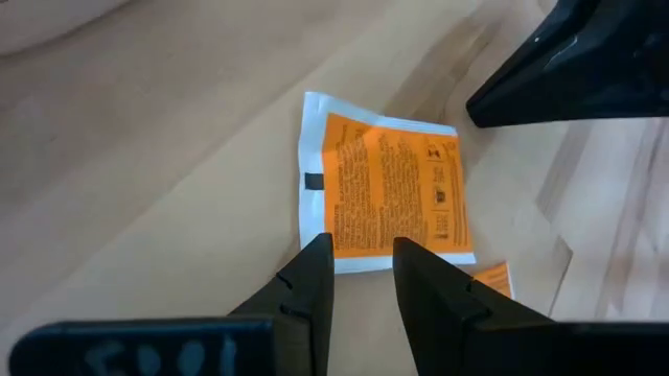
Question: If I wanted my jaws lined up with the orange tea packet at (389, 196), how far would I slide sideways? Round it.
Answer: 1 cm right.

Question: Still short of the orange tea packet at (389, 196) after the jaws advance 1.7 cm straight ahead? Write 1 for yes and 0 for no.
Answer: 1

